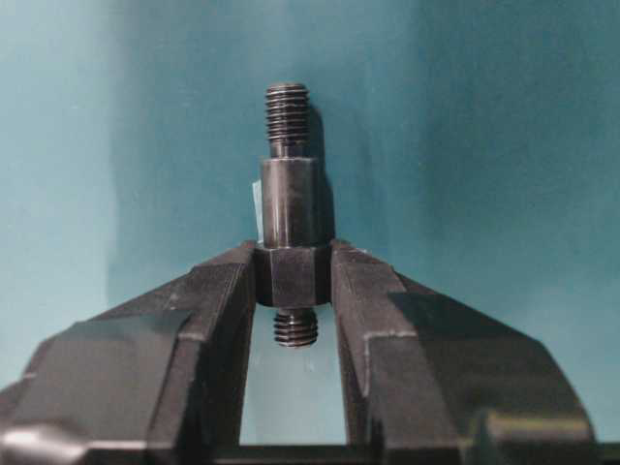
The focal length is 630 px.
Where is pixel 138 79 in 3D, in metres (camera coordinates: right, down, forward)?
(-0.041, -0.039, 0.152)

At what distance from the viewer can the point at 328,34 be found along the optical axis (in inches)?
5.94

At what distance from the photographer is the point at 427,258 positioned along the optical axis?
16.2 centimetres

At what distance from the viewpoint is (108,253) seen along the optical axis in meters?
0.159

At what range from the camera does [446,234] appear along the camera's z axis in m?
0.160

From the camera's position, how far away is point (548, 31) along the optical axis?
0.151 metres

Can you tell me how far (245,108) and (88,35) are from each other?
4.1 cm

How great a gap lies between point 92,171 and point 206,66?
0.038 metres

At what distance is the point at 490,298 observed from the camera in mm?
167

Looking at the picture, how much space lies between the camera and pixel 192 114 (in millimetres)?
152

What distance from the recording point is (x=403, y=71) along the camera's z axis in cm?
15.2

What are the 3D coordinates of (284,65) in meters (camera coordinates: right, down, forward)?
(-0.005, -0.042, 0.152)

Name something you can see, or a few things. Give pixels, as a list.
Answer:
- dark grey stepped metal shaft (291, 207)

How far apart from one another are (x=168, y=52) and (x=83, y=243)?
0.052 meters

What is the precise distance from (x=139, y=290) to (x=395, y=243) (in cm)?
6.6
